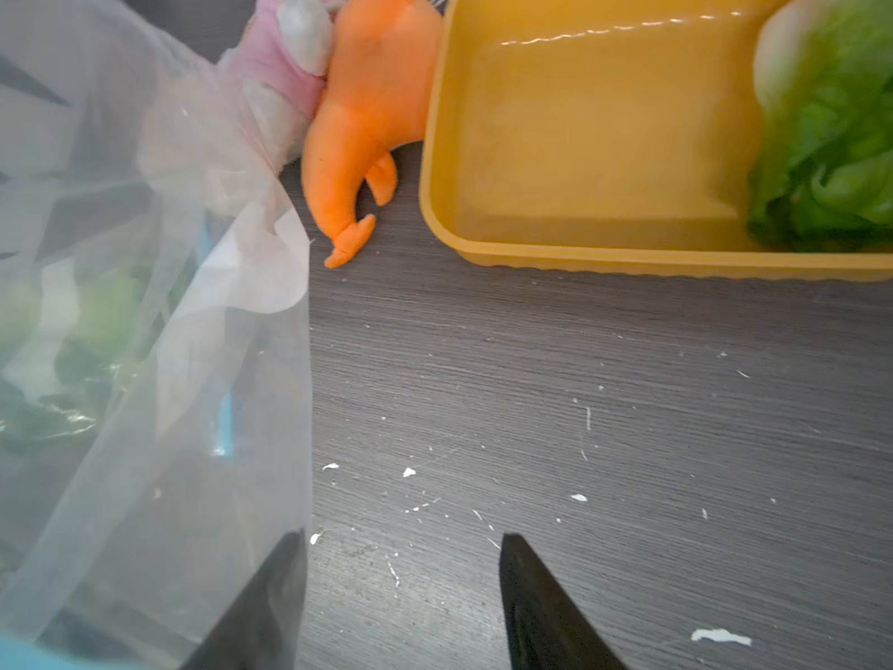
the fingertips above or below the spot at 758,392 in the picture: below
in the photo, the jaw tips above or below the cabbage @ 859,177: below
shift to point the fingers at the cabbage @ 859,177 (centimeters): 23.0 to the right, then 7.0 up
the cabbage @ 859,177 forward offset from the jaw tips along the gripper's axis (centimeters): 14.8
